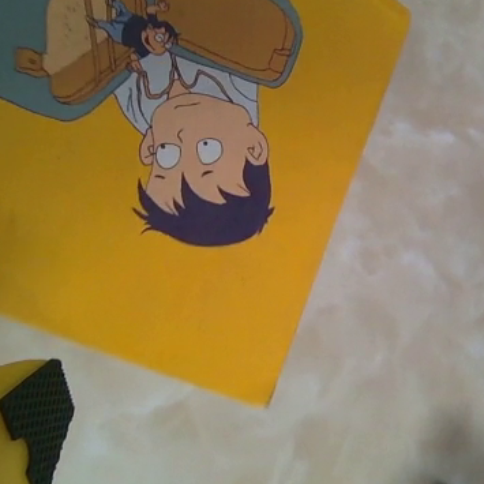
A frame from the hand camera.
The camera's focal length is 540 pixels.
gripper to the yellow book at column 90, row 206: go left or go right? left
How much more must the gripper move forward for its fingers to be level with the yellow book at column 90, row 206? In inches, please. 2.0 inches
